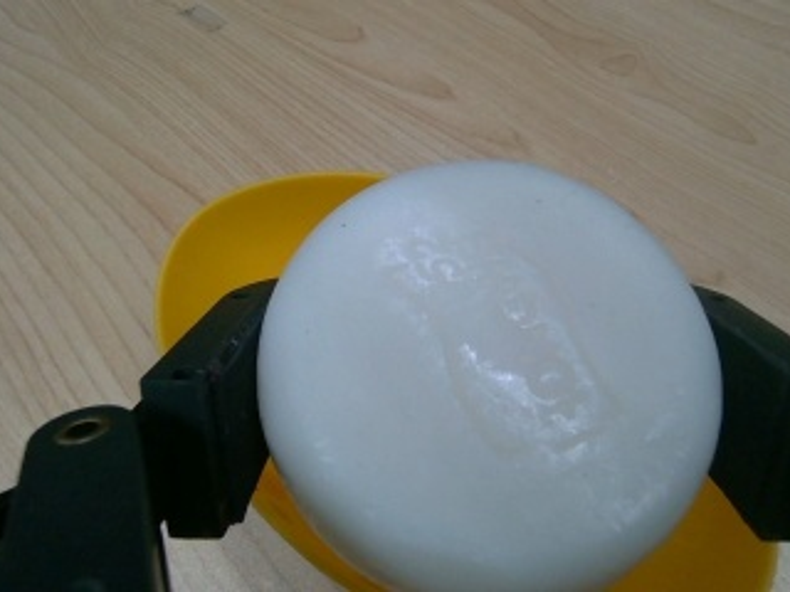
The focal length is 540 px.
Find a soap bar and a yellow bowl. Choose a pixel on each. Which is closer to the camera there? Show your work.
Soap bar: at (490, 376), depth ≈ 6.8 cm
Yellow bowl: at (240, 240), depth ≈ 12.3 cm
Compare the depths: 6.8 < 12.3
Closer to the camera: soap bar
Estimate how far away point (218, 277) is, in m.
0.120
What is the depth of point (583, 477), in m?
0.064
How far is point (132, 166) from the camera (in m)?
0.197
